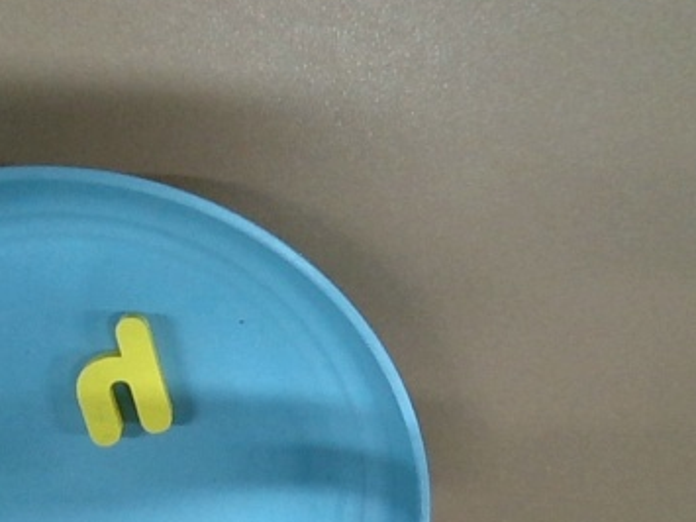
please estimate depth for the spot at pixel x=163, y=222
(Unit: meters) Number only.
0.192
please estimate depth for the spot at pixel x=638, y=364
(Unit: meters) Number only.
0.236
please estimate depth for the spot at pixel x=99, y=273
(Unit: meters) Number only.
0.198
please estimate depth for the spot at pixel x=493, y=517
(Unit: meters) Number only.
0.240
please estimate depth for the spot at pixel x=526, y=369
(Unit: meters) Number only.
0.231
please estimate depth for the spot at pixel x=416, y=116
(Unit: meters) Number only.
0.208
